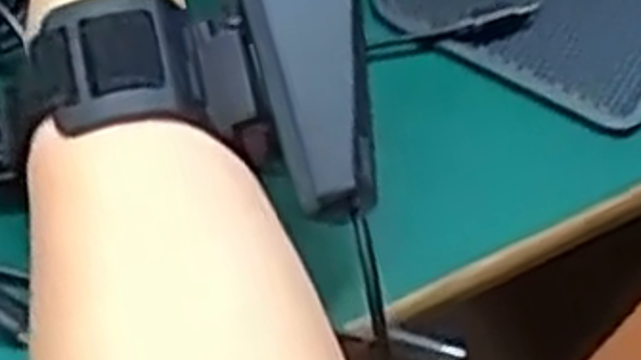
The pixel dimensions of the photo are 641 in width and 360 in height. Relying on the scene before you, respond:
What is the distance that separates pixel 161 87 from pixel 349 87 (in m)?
0.050

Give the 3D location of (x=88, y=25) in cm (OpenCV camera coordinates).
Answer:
(-5.6, -3.8, 32.4)

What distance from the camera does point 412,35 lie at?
0.432 meters

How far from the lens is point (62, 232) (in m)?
0.315

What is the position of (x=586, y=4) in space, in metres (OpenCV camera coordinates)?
(0.089, -0.058, 0.442)

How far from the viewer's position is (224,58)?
34.2cm

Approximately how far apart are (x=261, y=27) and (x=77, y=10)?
0.158ft

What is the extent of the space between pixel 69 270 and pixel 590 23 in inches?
8.14

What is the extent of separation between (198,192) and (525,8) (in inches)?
6.58

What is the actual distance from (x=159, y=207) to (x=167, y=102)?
2.6 cm

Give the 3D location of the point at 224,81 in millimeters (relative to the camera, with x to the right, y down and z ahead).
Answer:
(-24, -25, 339)

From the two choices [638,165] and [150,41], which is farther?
[638,165]

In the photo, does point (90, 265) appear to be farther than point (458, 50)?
No

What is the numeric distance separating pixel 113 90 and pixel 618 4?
19.8 cm

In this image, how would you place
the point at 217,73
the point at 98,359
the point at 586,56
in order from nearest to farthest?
1. the point at 98,359
2. the point at 217,73
3. the point at 586,56

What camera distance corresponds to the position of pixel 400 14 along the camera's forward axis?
1.450ft

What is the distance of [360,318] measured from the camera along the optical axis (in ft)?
1.203

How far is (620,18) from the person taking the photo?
44.0 cm

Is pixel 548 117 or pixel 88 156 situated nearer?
pixel 88 156

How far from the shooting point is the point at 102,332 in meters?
0.305

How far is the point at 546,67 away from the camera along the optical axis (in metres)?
0.430

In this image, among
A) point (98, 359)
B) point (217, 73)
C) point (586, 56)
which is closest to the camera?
point (98, 359)

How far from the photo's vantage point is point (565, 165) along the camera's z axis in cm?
45.3
